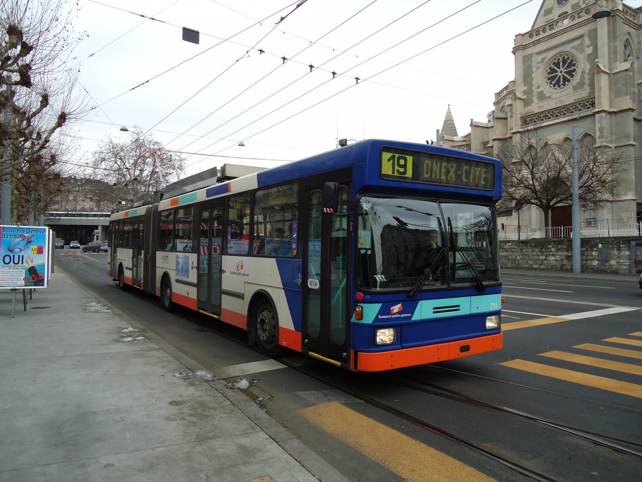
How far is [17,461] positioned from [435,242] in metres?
4.62

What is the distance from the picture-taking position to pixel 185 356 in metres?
7.01

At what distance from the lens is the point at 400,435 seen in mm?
4371

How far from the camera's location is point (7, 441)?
3.93 meters

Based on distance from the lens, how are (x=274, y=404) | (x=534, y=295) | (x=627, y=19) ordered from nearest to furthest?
(x=274, y=404)
(x=534, y=295)
(x=627, y=19)

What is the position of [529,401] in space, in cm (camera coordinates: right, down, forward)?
(243, 187, 525)

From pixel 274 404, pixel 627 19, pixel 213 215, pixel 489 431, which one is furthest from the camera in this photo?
pixel 627 19

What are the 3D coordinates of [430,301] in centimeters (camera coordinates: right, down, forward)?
(133, 74, 546)

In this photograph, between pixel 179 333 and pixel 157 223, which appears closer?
pixel 179 333

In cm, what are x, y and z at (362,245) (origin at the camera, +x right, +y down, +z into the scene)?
(48, 5, 519)

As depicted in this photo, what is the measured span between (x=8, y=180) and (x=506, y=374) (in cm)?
1582

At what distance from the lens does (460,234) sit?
5793 mm

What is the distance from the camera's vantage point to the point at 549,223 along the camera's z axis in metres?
32.7

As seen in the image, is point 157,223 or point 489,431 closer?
point 489,431

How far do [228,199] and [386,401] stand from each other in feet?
16.4

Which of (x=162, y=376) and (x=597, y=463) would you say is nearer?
(x=597, y=463)

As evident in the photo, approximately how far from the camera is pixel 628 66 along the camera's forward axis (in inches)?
1368

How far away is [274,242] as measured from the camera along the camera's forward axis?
7.05 meters

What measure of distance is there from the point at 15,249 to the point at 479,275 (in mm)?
10598

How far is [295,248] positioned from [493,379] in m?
3.24

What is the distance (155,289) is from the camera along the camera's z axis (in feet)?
42.8

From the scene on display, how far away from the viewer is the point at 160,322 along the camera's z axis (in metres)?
10.6

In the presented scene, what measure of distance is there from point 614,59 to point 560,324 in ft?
117
